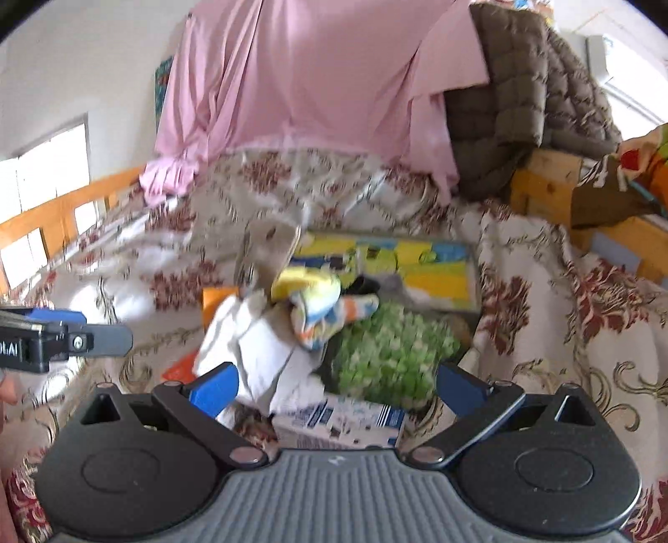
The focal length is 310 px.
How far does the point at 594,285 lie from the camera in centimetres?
30.5

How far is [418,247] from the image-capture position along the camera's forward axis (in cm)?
61.2

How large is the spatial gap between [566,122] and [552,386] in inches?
30.29

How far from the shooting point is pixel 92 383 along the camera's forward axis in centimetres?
26.8

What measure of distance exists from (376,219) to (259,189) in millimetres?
310

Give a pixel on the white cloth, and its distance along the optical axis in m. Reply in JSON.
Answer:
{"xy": [259, 351], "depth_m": 0.262}

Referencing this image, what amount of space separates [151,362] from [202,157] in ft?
2.88

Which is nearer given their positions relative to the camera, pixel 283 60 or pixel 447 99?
pixel 447 99

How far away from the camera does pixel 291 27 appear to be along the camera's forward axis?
0.87 m

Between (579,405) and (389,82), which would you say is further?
(389,82)

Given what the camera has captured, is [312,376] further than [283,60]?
No

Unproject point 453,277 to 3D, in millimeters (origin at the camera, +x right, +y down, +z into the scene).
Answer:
(205, -23, 526)

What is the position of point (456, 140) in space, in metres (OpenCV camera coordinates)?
(0.344, -0.437, 0.783)

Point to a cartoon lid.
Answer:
[401,267]

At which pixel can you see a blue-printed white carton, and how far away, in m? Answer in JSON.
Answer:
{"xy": [342, 418], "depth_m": 0.267}

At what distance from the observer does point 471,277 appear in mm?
498

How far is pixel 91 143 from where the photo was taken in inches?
44.03

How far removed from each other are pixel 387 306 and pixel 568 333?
23.4cm

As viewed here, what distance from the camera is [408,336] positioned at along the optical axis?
330 millimetres

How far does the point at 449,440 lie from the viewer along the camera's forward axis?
0.06 m
